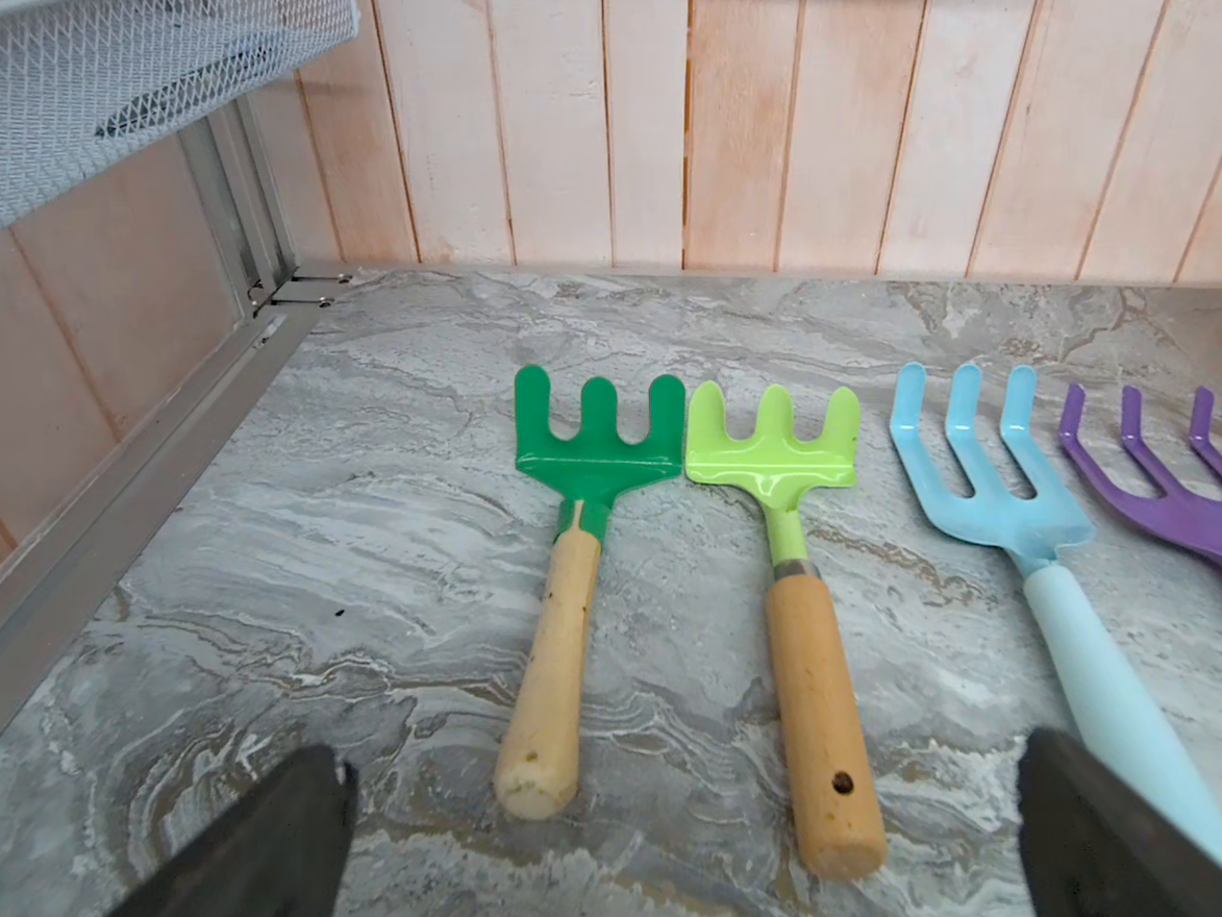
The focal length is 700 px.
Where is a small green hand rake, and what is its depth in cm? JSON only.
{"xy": [776, 465], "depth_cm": 29.2}
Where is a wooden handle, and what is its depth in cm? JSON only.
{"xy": [839, 825], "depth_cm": 17.5}
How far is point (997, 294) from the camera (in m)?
0.432
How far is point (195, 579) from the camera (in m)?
0.256
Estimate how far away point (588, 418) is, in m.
0.293
